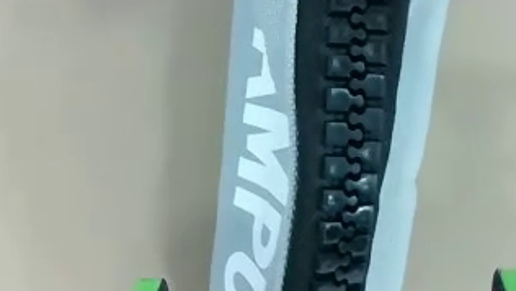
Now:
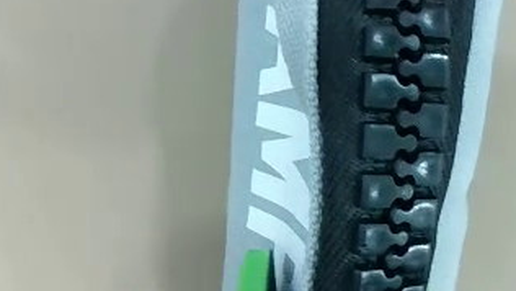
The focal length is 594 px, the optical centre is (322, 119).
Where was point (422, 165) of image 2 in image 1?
[366, 150]
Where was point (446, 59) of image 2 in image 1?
[383, 78]
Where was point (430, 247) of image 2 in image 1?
[375, 205]
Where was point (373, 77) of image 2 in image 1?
[332, 90]
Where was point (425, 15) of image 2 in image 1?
[368, 48]
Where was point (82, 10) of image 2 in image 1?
[105, 23]
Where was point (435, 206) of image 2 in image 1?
[379, 176]
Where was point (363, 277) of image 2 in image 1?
[329, 224]
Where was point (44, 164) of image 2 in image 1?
[68, 151]
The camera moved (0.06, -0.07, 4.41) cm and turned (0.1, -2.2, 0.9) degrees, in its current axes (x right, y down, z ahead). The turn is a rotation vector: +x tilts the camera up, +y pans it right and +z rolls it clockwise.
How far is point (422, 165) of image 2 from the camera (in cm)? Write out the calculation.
Same point in image 1: (366, 150)
Lens distortion: small
Corrected for the turn = (366, 150) rotated by (-0.1, 2.2, -0.9) degrees = (390, 150)
Parallax in x = 390 - 422 = -32 px
Pixels from centre = 390 - 322 = 68 px
Depth = (focal length × move right - pixels from centre × move ahead) / parallax = (594 × 0.06 - 68 × 4.41) / (-32) = (35.64 - 299.88) / (-32) = -264.24 / (-32) = 8.3 cm
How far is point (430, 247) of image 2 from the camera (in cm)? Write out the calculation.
Same point in image 1: (375, 205)
Lens distortion: small
Corrected for the turn = (375, 205) rotated by (-0.1, 2.2, -0.9) degrees = (399, 205)
Parallax in y = 205 - 247 = -42 px
Pixels from centre = 205 - 119 = 86 px
Depth = (focal length × move down - pixels from centre × move ahead) / parallax = (594 × (-0.07) - 86 × 4.41) / (-42) = (-41.58 - 379.26) / (-42) = -420.84 / (-42) = 10.0 cm
